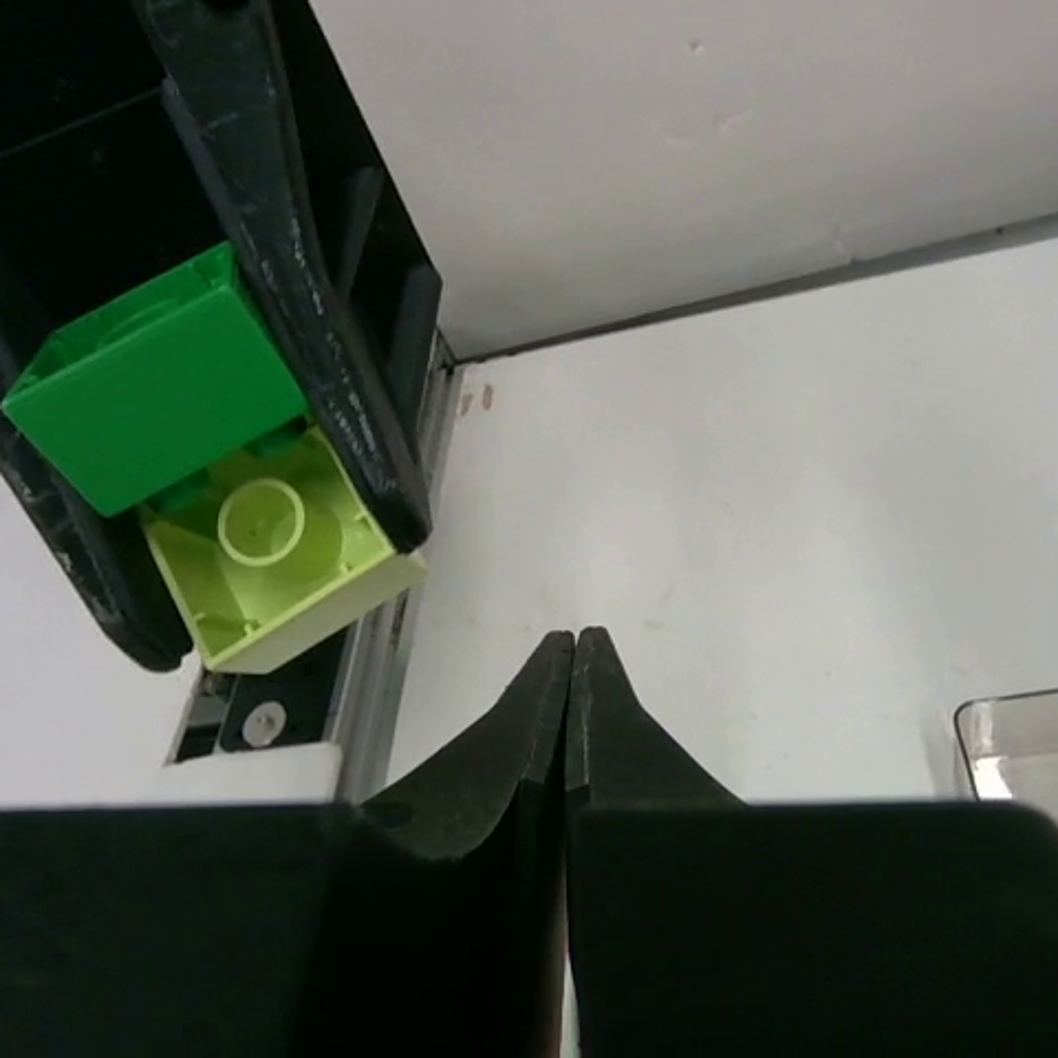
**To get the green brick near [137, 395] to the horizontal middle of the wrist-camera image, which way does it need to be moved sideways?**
right

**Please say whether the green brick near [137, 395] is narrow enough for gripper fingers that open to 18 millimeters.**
no

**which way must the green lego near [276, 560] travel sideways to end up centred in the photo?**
right

